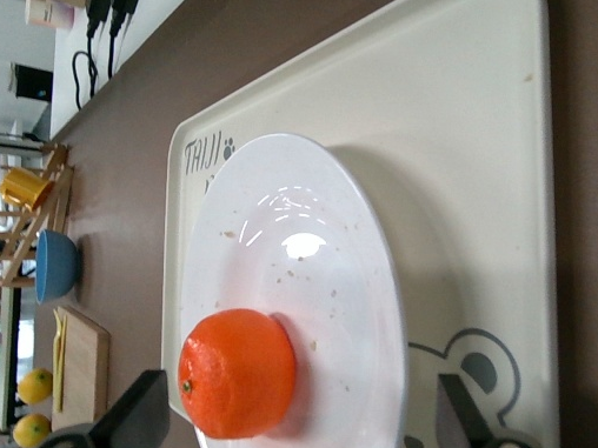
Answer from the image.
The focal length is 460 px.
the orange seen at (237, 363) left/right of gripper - left
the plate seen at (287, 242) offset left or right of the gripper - 0.020 meters to the left
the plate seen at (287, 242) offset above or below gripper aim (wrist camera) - 0.027 meters up
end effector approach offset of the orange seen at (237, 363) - 0.080 meters
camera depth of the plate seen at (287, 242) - 0.302 meters
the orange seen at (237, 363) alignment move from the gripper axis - 0.042 meters to the left, 0.029 meters down
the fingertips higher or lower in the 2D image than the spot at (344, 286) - lower
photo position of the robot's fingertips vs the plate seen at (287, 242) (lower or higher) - lower
